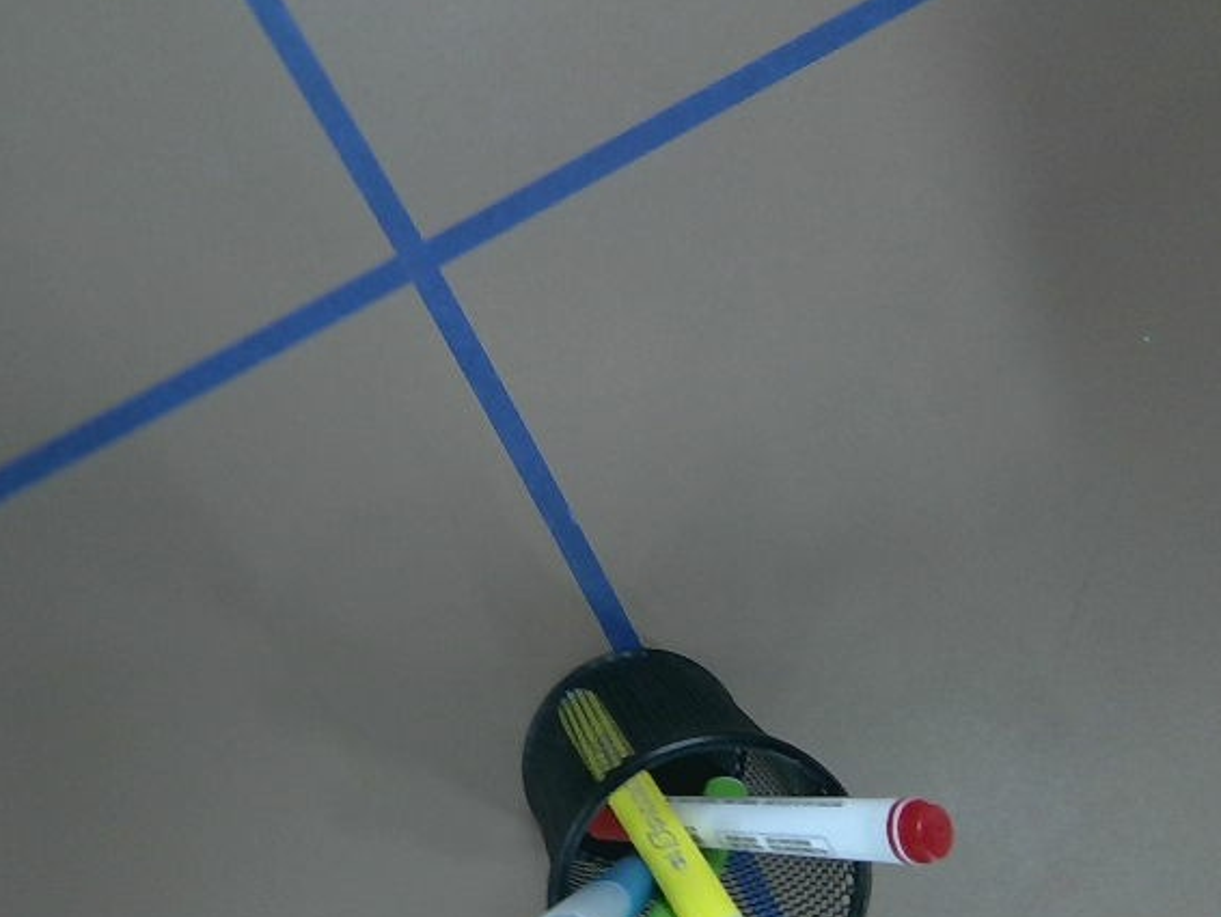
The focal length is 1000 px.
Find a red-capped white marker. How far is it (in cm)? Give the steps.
Location: (909, 831)
Edge pixels: (810, 855), (811, 799)
Size in pixels = sqrt((811 - 810)^2 + (855 - 799)^2) = 56 px
True size: about 1.3 cm
Distance from the camera = focal length * true size / size in pixels = 1000 * 1.3 / 56 = 23.2 cm
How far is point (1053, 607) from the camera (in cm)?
37.1
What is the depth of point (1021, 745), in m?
0.38
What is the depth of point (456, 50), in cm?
30.5
